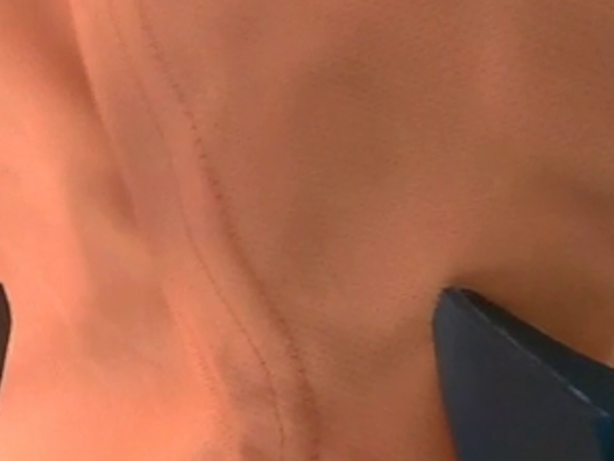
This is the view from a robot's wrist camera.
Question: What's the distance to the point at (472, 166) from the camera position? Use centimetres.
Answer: 13.7 centimetres.

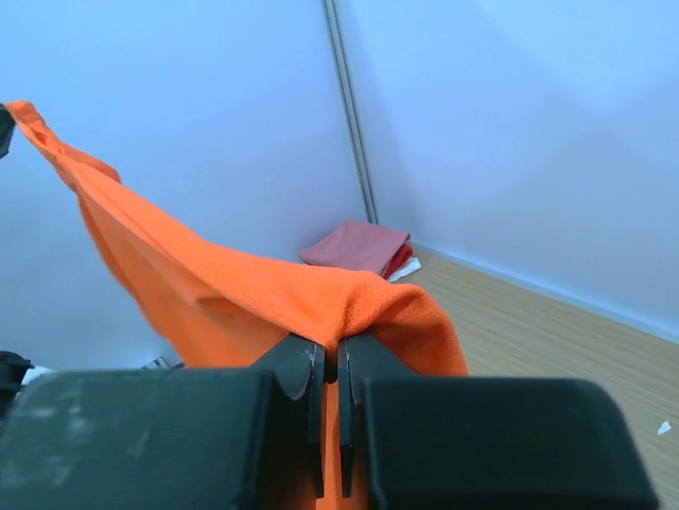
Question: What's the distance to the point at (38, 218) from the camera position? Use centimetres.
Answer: 77.5 centimetres.

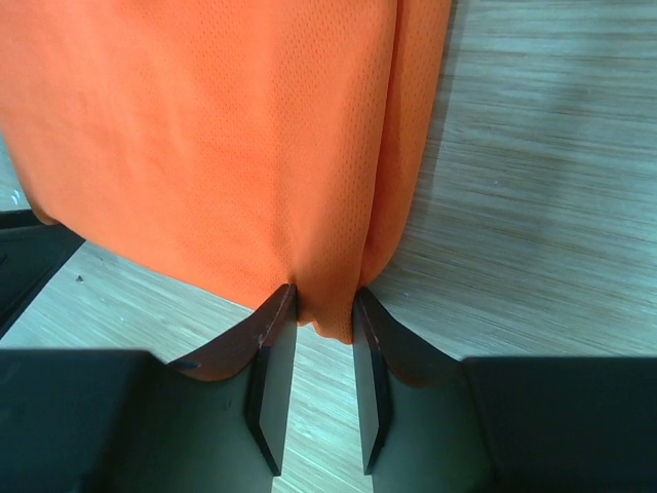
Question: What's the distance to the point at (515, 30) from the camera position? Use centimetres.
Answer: 9.4 centimetres.

